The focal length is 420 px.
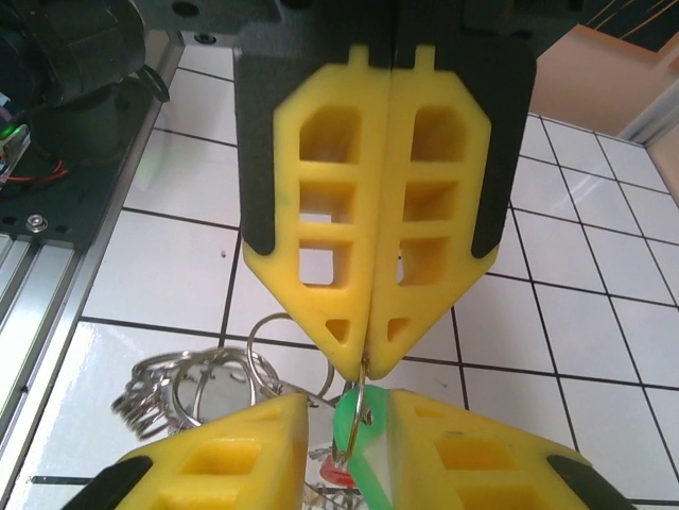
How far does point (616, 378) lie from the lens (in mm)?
400

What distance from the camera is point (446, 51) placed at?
0.239 feet

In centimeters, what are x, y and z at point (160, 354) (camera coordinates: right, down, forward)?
(-12.5, 6.7, 29.3)

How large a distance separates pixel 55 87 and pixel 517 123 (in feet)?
0.941

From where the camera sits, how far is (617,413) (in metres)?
0.379

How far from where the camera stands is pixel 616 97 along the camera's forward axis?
664 millimetres

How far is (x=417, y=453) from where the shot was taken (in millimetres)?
65

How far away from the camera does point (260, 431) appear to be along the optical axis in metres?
0.072

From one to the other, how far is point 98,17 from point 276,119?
264 mm

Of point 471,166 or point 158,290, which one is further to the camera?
point 158,290

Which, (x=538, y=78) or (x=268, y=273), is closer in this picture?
(x=268, y=273)

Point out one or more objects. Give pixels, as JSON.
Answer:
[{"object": "green plastic key tag", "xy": [344, 421]}]

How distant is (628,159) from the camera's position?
24.94 inches

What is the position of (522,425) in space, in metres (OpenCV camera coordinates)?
(0.152, 0.137, 0.345)

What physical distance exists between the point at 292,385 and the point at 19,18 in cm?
27.4

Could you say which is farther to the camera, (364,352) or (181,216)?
(181,216)

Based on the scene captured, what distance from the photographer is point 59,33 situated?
244mm

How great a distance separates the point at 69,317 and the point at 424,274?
0.934ft
